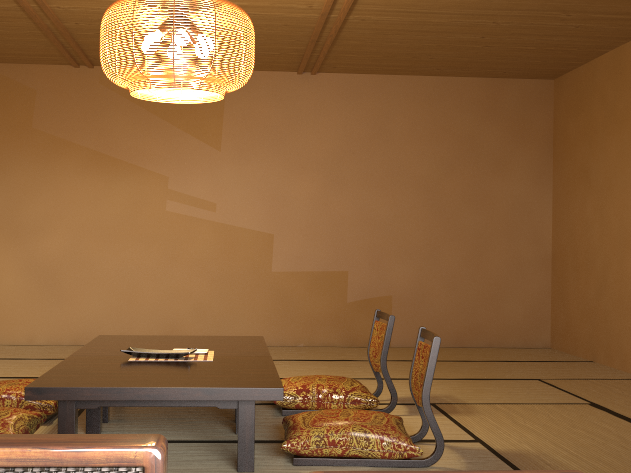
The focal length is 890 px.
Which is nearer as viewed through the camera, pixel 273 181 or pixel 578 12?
pixel 578 12

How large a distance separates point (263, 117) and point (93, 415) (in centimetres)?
436

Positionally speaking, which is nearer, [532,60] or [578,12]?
[578,12]

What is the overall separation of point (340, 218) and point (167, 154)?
5.48 feet

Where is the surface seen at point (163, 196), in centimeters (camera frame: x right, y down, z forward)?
(-137, -36, 795)

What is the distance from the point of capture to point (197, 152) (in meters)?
7.99

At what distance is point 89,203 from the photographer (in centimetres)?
789

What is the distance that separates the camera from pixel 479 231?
824 cm

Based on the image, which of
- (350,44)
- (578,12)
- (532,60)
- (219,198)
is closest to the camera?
(578,12)

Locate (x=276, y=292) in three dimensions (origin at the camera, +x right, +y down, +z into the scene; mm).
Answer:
(-355, 509, 8046)

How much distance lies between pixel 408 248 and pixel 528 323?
1326 mm

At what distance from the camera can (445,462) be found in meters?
3.79

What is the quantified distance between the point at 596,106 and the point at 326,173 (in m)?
2.39

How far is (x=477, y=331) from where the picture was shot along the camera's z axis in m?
8.22

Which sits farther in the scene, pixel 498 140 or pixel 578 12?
pixel 498 140

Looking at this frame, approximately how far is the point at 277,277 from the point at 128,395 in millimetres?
4664

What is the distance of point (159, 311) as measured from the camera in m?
7.94

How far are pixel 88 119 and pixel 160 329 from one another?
78.3 inches

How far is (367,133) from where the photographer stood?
8143 mm

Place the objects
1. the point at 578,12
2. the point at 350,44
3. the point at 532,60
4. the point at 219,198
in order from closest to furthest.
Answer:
the point at 578,12 < the point at 350,44 < the point at 532,60 < the point at 219,198

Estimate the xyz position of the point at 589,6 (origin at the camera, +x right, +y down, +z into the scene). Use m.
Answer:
(1.78, -1.50, 5.82)

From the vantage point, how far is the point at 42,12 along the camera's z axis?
6.09m

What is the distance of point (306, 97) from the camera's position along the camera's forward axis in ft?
26.6
